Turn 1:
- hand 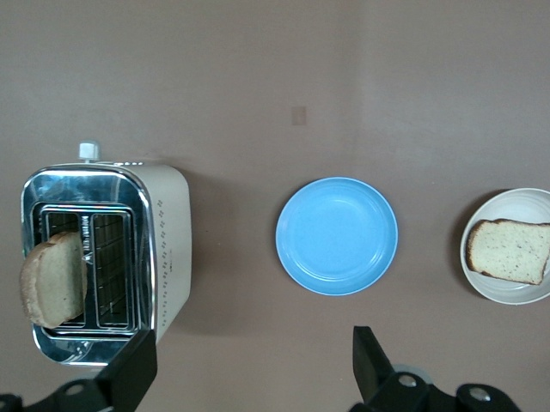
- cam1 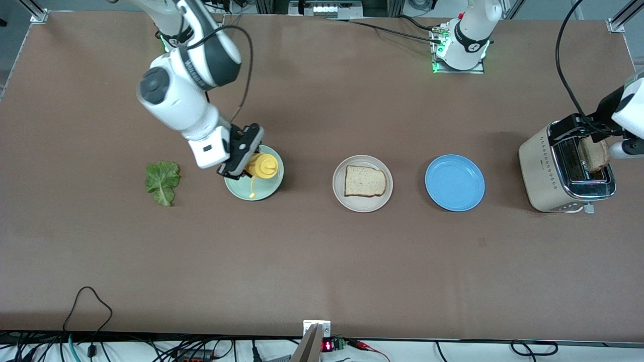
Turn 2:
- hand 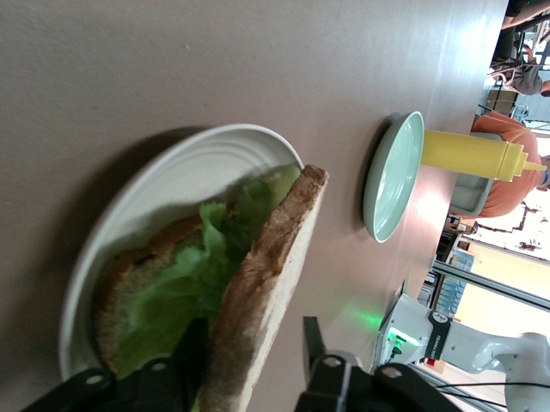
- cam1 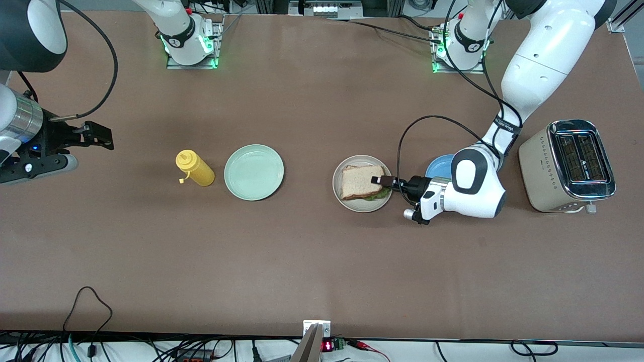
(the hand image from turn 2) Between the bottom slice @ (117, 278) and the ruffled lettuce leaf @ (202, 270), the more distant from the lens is the ruffled lettuce leaf.
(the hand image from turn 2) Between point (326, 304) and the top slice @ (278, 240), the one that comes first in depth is the top slice @ (278, 240).
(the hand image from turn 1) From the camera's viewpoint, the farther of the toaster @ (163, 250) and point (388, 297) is point (388, 297).
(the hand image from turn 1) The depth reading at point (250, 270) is 57.3 centimeters.
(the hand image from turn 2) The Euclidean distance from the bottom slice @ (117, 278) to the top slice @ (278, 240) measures 8.1 centimeters.
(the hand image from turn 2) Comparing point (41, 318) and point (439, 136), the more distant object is point (439, 136).
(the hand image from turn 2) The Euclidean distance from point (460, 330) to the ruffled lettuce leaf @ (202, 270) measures 86.8 centimeters.
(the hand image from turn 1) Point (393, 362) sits 59.8 centimeters from the camera.
